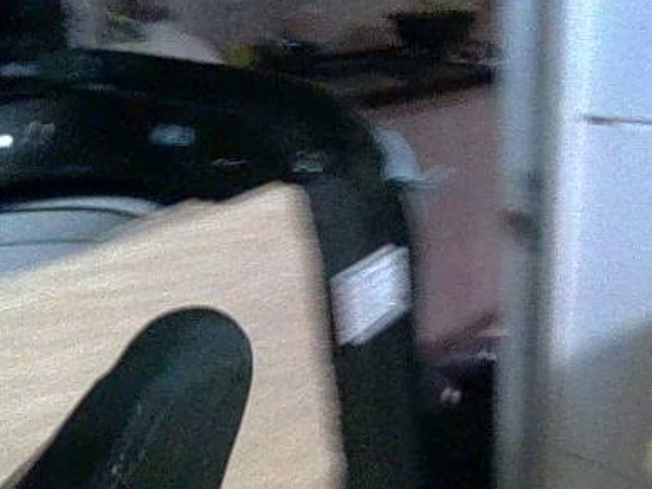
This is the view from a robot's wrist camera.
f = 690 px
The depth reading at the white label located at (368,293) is 0.453 meters.
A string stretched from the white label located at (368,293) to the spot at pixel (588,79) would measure 0.202 meters.
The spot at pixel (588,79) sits 0.439 meters from the camera.
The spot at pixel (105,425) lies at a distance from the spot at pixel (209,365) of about 0.019 meters.
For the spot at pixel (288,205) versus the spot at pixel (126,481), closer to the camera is the spot at pixel (126,481).
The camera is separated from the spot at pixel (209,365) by 0.088 meters.
